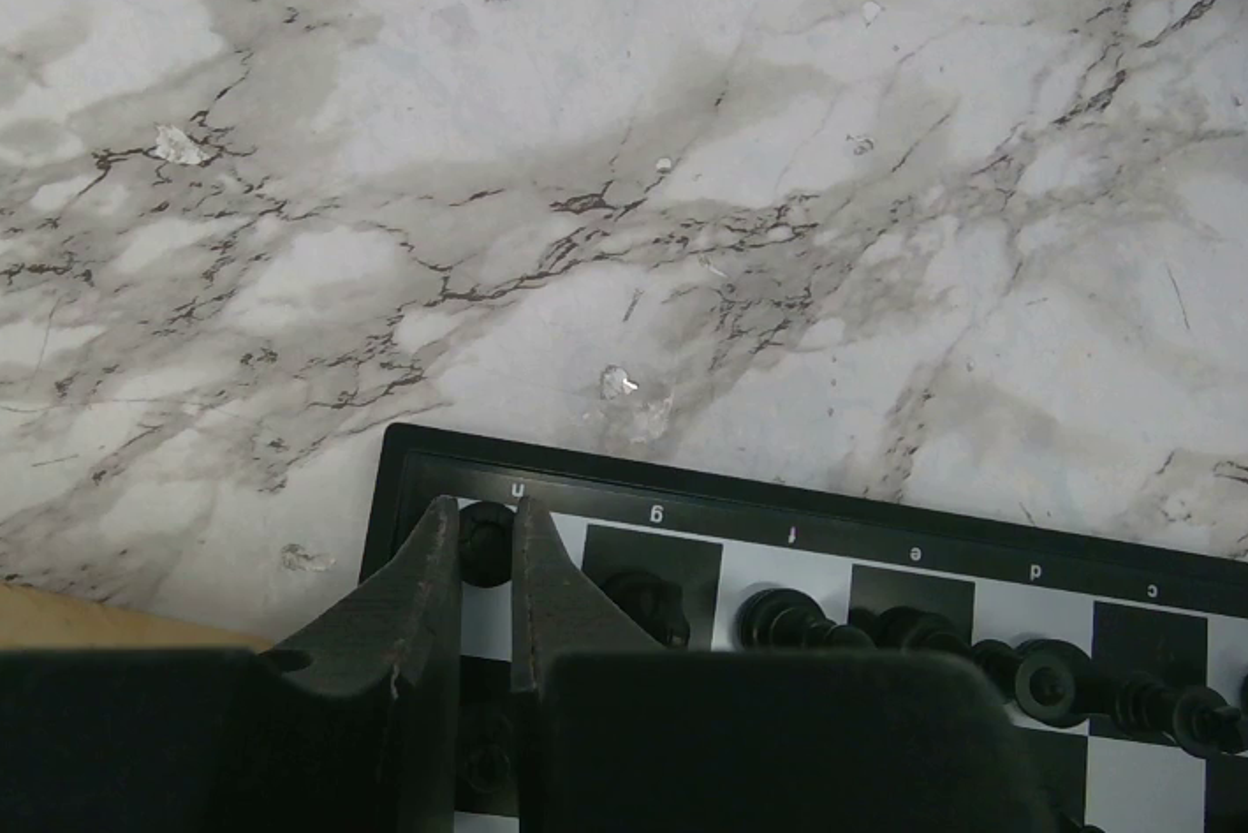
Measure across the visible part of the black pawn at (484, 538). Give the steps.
Physical size ≈ 1.8 cm
Endpoints: (483, 587), (486, 502)
Size in the image = √((486 − 483)² + (587 − 502)²) = 85 px
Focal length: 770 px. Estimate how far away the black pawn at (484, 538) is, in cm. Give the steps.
Depth = focal length × physical size / size in the image = 770 × 1.8 / 85 = 16.3 cm
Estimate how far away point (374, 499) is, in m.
0.164
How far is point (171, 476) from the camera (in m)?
0.174
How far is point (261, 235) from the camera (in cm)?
18.3
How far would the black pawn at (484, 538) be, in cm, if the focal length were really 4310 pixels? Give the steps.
Depth = focal length × physical size / size in the image = 4310 × 1.8 / 85 = 91.3 cm
